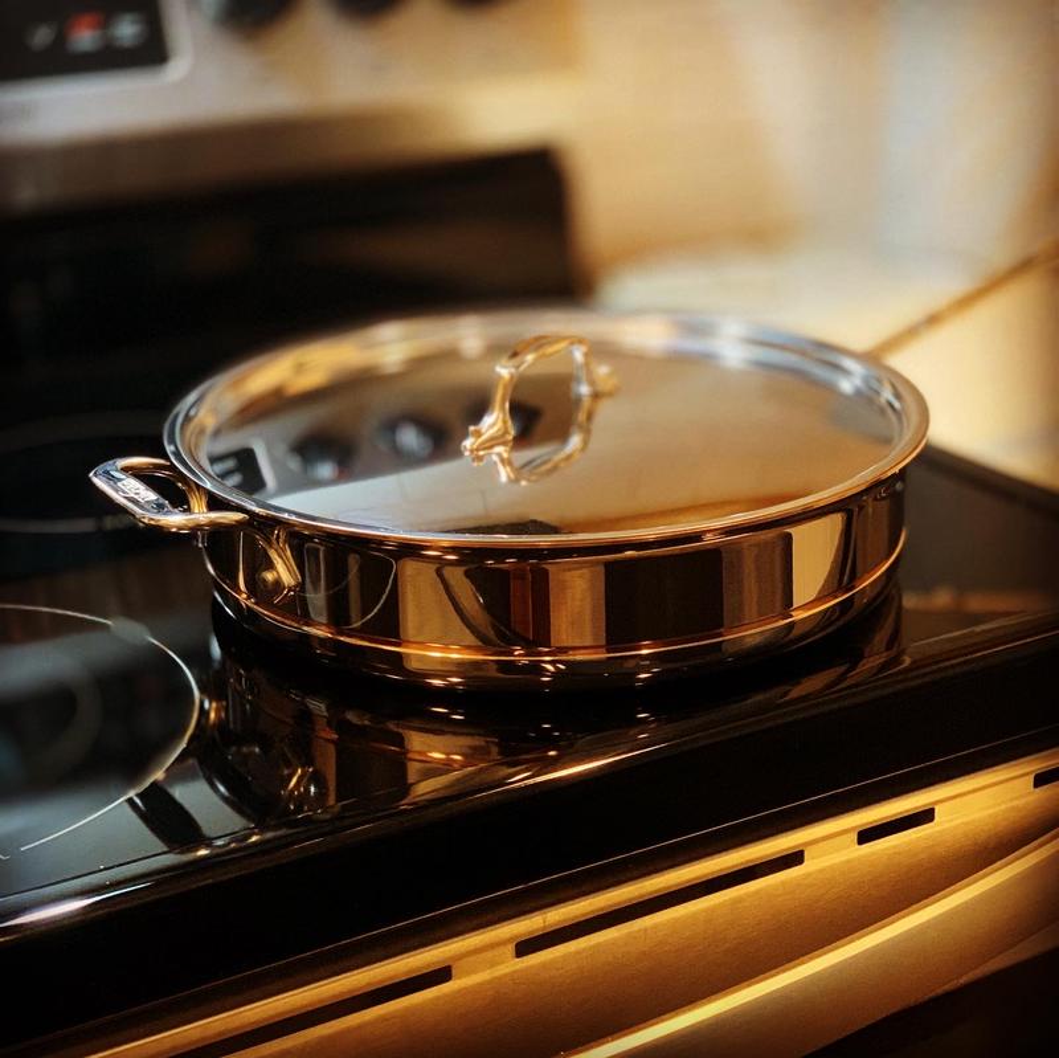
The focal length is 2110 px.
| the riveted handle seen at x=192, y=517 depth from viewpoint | 795 mm |
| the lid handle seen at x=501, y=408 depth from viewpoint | 881 mm |
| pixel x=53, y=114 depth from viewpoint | 1206 mm |
